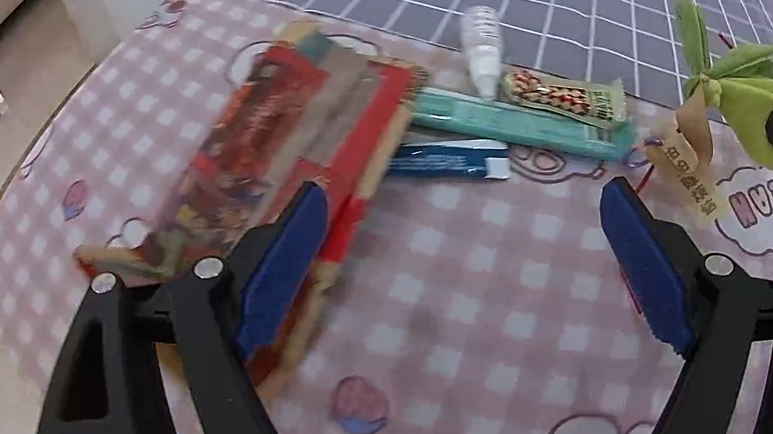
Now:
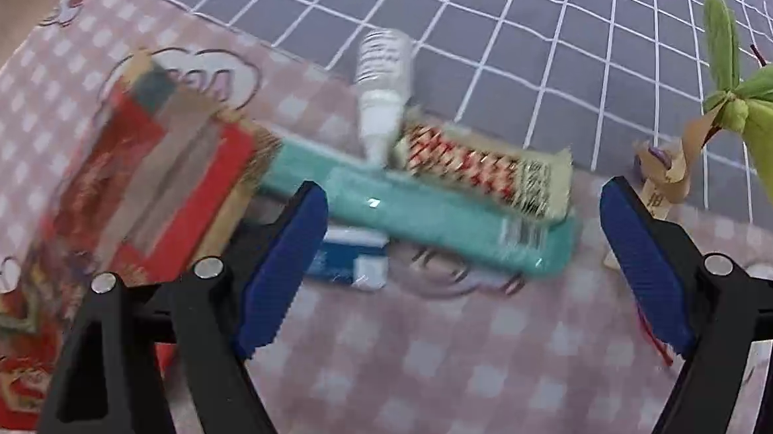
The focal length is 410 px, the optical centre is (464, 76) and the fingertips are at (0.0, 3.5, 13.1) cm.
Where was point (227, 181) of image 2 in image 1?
[391, 105]
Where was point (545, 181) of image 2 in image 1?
[607, 100]
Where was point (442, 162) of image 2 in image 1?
[535, 90]
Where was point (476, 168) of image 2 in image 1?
[559, 94]
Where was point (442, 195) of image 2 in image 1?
[538, 114]
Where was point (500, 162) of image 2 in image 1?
[572, 92]
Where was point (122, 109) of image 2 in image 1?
[289, 62]
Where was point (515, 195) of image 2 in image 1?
[589, 109]
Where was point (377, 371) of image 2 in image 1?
[512, 238]
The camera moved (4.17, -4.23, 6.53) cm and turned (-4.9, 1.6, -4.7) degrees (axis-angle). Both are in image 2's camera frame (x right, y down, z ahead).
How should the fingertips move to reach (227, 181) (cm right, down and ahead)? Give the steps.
Same point in image 1: (391, 105)
Lens distortion: too large to triangulate
Depth ≈ 11.3 cm
Right of the camera ≈ -7.7 cm
Down from the camera ≈ 3.4 cm
From the fingertips = (right, down, depth) - fingertips = (-7.7, 3.4, 11.3) - (0.0, 3.5, 13.1) = (-7.7, -0.1, -1.8) cm
Would closing now pinch that exact spot? no
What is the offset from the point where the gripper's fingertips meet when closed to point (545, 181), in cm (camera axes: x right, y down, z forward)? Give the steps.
Same point in image 1: (607, 100)
Lens distortion: small
With the camera's turn undone = (607, 100) rotated by (4.9, -1.6, 4.7) degrees = (593, 76)
Shift in y = 76 - 181 = -105 px
Pixels from centre = 76 - 76 = 0 px
Depth = (focal length * move down - pixels from centre * move ahead) / shift = (410 * (-4.23) - 0 * 6.53) / (-105) = (-1734.3 - 0) / (-105) = -1734.3 / (-105) = 16.5 cm
Right of the camera ≈ 3.4 cm
Down from the camera ≈ 4.4 cm
From the fingertips = (right, down, depth) - fingertips = (3.4, 4.4, 16.5) - (0.0, 3.5, 13.1) = (3.4, 0.9, 3.4) cm
Would closing now pinch that exact spot? no
